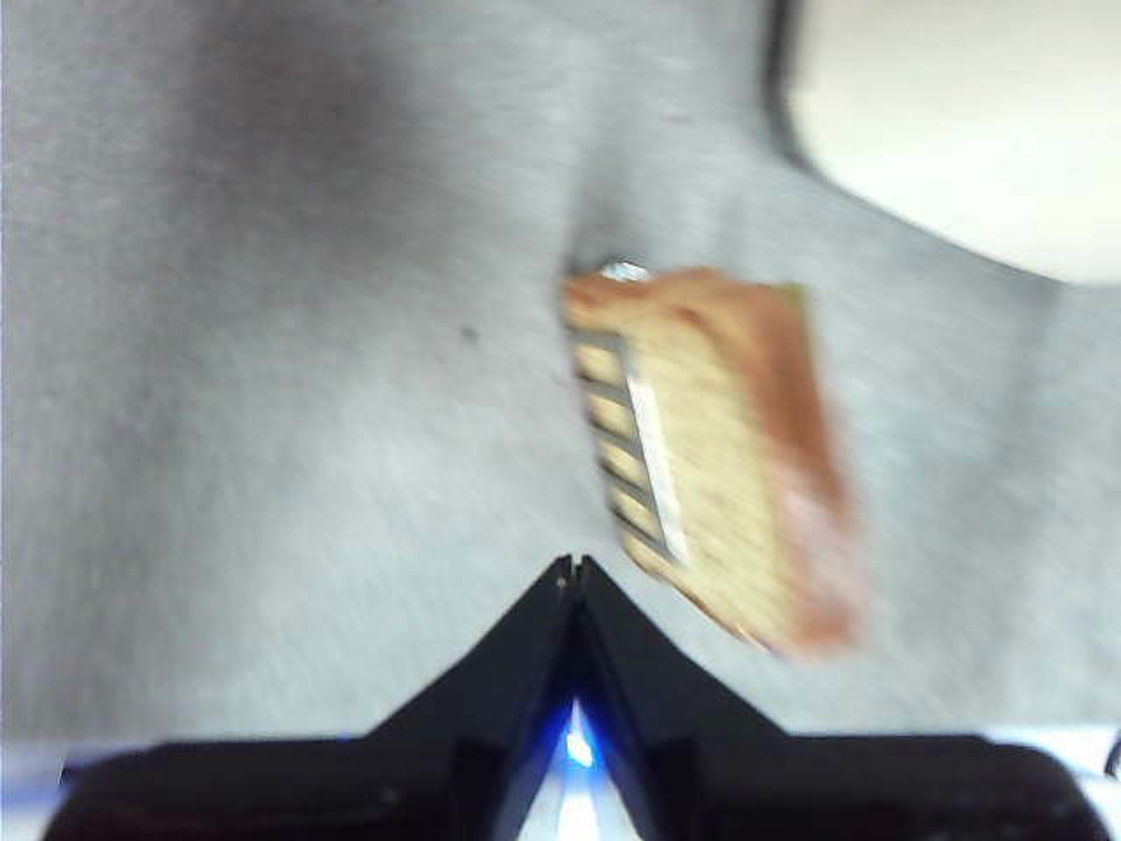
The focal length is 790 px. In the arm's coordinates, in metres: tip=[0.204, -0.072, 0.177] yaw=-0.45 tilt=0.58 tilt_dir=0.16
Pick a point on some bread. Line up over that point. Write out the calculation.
Bread: pixel (736, 459)
Going straight down, the gripper lands at: (348, 495)
Gap right in the picture ≈ 0.070 m
Gap up in the picture ≈ 0.017 m
Picture right, in the arm's axes = (cos(yaw), sin(yaw)) = (cos(-0.45), sin(-0.45)) = (0.900, -0.435)
Picture up, in the arm's axes = (-sin(yaw), cos(yaw)) = (0.435, 0.900)
Move = gap right × picture right + gap up × picture up = 0.070 × (0.900, -0.435) + 0.017 × (0.435, 0.900) = (0.070, -0.015) m
Target = tip + move = (0.204, -0.072) + (0.070, -0.015) = (0.274, -0.087) m
Length of the move = √(0.070² + (-0.015)²) = 0.072 m
Lined up before moving (within 0.02 m)? 0.072 ≥ 0.02, so no
